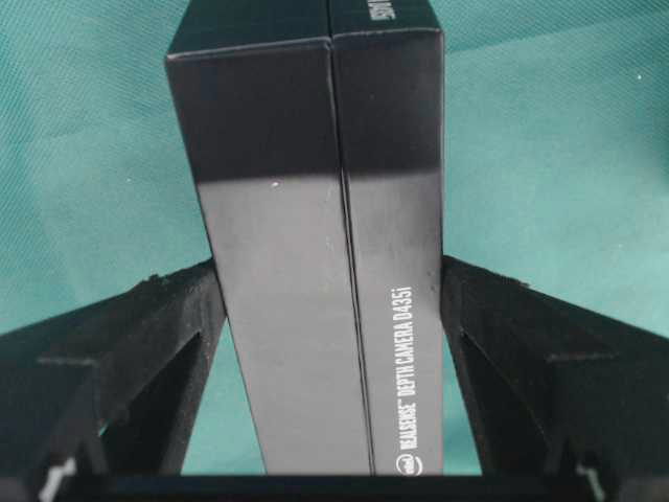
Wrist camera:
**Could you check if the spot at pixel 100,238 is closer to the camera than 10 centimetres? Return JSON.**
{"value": false}

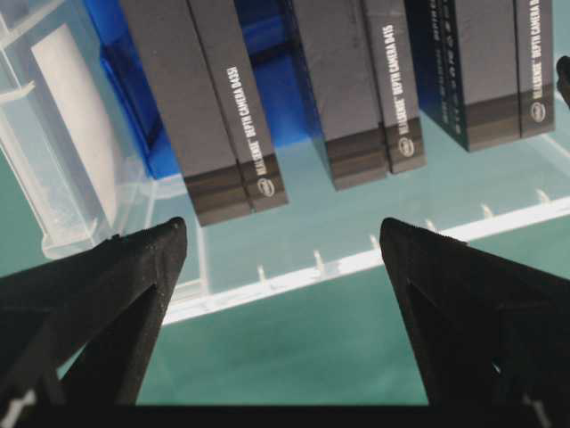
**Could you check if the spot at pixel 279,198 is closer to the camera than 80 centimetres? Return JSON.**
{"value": true}

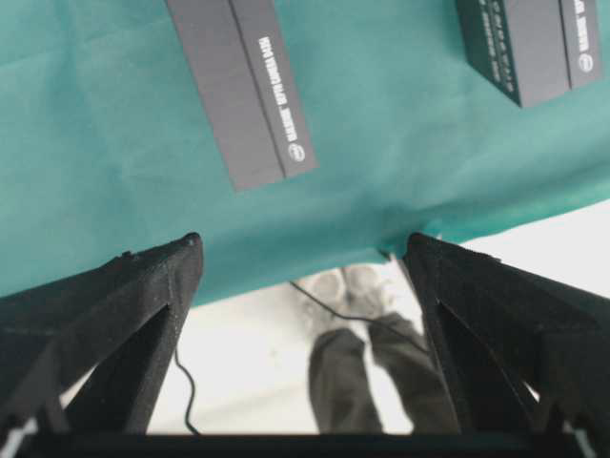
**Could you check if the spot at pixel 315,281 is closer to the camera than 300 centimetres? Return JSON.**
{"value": true}

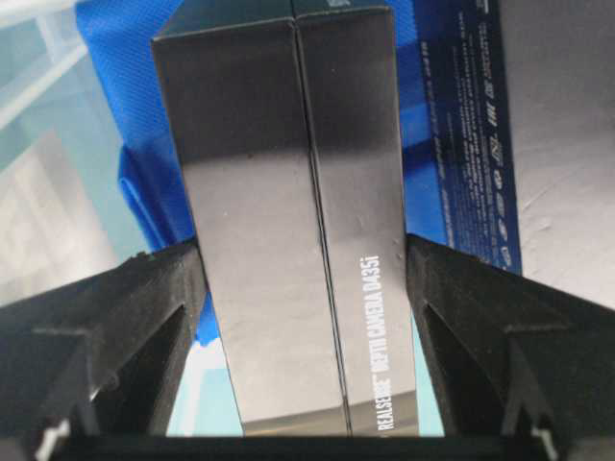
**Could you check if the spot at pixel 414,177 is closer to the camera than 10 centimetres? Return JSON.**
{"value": false}

